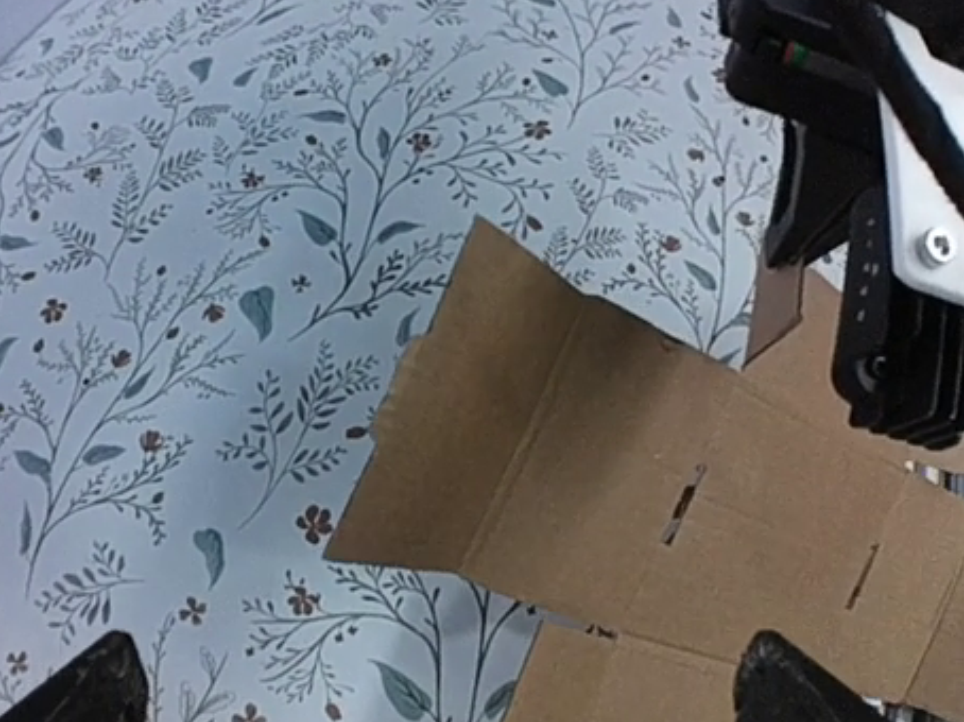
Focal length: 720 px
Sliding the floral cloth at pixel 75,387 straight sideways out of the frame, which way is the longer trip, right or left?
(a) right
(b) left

a

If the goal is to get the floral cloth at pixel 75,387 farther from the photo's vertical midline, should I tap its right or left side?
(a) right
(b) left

a

